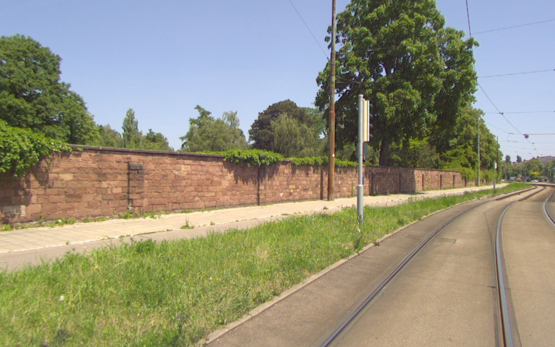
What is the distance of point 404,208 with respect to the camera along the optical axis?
17.7 meters

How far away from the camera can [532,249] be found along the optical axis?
30.4 ft

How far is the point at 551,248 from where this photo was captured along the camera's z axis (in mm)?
9338

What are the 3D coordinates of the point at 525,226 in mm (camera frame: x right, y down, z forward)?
(7374, 1515, 13646)

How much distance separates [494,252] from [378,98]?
21.6 metres

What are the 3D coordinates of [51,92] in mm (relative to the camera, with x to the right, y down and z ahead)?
(-26075, -8993, 48946)

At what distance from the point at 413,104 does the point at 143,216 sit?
810 inches

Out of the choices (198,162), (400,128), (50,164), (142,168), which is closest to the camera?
(50,164)

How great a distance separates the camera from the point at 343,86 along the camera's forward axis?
33655mm

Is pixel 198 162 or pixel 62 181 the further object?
pixel 198 162

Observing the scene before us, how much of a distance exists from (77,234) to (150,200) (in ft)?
13.0

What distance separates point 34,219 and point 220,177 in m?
7.31

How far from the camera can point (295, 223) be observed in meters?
9.96

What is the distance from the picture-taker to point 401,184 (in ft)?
116

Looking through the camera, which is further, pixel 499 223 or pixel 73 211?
pixel 499 223

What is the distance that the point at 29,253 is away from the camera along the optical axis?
747 cm

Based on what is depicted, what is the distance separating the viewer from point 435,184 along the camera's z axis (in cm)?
4505

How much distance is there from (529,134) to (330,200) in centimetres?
3250

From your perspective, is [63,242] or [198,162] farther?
[198,162]

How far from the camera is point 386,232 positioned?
11.0 metres

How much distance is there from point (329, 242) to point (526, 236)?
5.81 meters

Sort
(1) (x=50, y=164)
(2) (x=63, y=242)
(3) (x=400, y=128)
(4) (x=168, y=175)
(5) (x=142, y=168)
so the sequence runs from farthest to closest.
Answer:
(3) (x=400, y=128)
(4) (x=168, y=175)
(5) (x=142, y=168)
(1) (x=50, y=164)
(2) (x=63, y=242)

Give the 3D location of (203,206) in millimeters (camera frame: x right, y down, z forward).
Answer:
(-2672, 1132, 15616)
